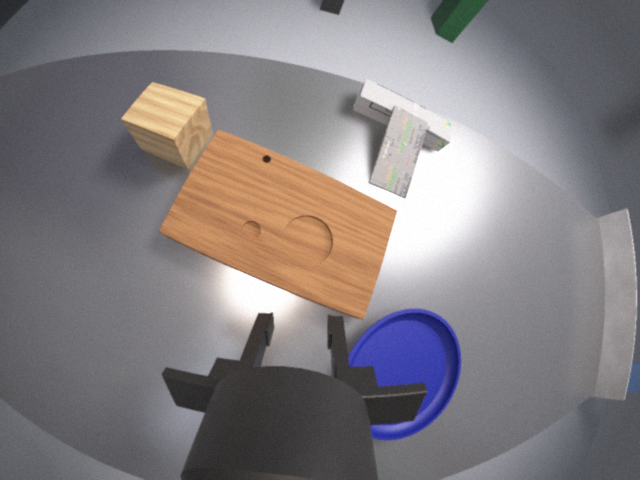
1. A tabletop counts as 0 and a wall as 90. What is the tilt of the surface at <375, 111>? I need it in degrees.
About 90°
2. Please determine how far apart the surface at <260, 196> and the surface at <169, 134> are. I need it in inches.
About 3.7 inches
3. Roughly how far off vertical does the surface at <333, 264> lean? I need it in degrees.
About 90°
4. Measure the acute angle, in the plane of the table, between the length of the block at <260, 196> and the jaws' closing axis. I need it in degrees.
About 19°
